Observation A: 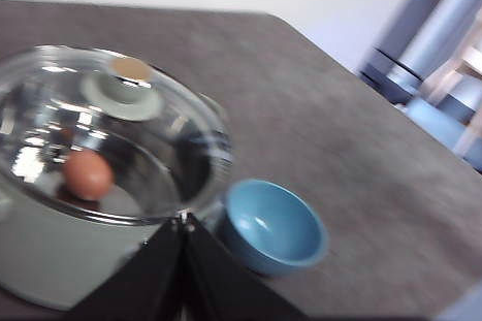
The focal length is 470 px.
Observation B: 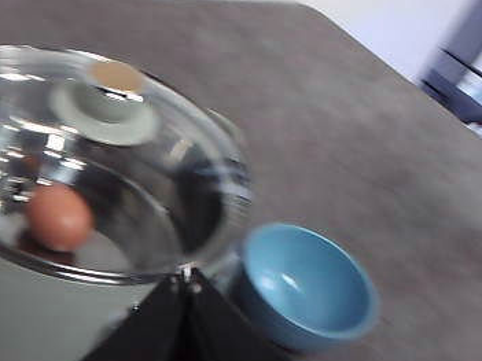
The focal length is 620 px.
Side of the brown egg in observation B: left.
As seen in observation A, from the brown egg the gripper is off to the right.
